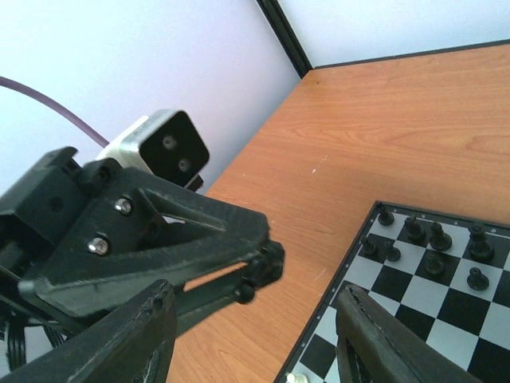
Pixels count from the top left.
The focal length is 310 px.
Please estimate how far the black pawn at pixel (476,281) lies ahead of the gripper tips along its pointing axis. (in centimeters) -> 12.9 cm
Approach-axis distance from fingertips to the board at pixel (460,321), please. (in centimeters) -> 11.0 cm
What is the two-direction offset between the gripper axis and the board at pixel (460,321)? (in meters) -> Right 0.170 m; down 0.143 m
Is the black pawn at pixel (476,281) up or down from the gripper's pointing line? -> Down
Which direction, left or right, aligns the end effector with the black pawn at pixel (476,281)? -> Right
